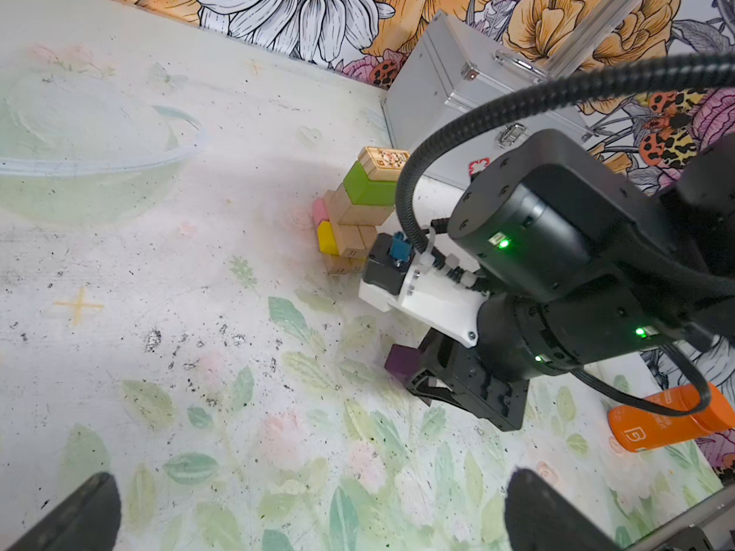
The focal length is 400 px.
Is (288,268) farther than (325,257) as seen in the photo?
No

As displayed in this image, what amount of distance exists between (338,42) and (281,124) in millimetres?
253

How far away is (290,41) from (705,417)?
0.730 metres

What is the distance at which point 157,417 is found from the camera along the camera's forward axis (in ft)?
0.893

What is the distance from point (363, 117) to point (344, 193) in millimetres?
298

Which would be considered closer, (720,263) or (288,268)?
(720,263)

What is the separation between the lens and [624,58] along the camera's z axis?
0.811 metres

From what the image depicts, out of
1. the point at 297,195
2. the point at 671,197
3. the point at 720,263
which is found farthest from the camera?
the point at 297,195

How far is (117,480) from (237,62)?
517 mm

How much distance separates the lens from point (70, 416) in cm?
24.3

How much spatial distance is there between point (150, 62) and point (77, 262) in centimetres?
29.1

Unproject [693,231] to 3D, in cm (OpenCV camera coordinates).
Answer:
(14.9, -1.9, 20.7)

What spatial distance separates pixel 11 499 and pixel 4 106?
0.320 metres

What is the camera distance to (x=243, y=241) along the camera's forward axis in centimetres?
39.5

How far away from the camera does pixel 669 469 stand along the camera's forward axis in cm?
58.1

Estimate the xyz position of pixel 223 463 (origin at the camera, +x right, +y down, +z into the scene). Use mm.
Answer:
(-107, 129, 283)

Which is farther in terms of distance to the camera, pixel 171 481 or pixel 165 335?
pixel 165 335

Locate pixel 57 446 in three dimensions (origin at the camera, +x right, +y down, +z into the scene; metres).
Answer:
(-0.198, 0.103, 0.232)

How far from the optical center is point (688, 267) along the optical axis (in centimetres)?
19.5

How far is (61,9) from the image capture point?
0.426 metres

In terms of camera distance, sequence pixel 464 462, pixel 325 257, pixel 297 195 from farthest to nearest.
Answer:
pixel 297 195 > pixel 325 257 > pixel 464 462

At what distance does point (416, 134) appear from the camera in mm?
600

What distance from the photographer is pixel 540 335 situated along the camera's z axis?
10.23 inches
